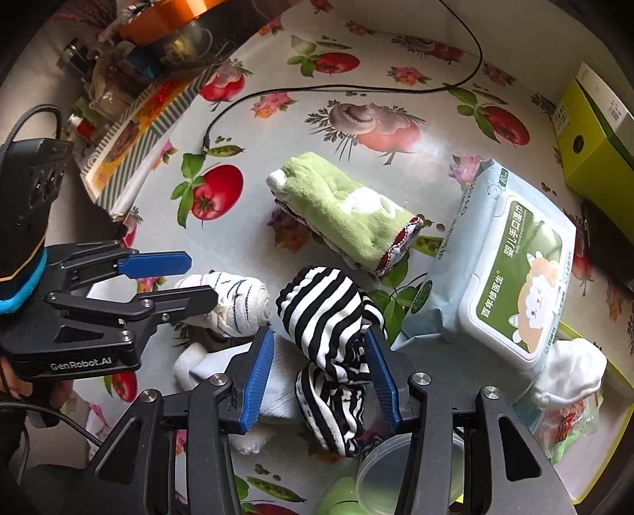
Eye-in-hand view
The range from the camera to the black-and-white striped sock seen at (329, 316) is 12.9 centimeters.
In camera coordinates, the white rolled sock seen at (238, 305) has a depth of 15.7 centimeters.
The green rolled towel seen at (344, 214) appears at a camera distance of 15.5 centimeters.
From the look of it, the surface at (173, 93) is 33.0 centimeters from the camera.
The Euclidean distance from the black-and-white striped sock seen at (329, 316) to the green rolled towel seen at (344, 214) measures 6.7 centimeters.
The estimated depth of the surface at (277, 379) from the camera is 13.4 centimeters.
The depth of the surface at (455, 349) is 10.9 centimeters.
